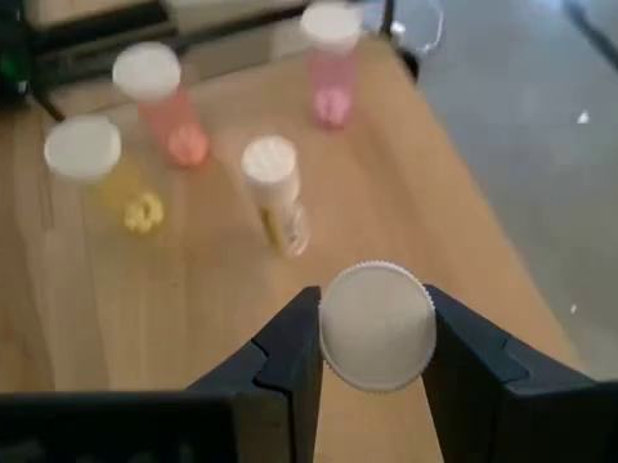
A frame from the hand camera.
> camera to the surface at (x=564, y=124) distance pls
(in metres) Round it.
1.43 m
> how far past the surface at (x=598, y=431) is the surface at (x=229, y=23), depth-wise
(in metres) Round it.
0.19 m
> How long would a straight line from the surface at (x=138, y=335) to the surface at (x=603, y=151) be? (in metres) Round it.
1.65 m
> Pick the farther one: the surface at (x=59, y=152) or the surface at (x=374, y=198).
the surface at (x=374, y=198)
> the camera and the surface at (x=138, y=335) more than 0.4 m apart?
no
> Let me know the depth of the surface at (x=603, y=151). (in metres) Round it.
1.38 m
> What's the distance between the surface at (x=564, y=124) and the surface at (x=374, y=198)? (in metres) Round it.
1.55 m
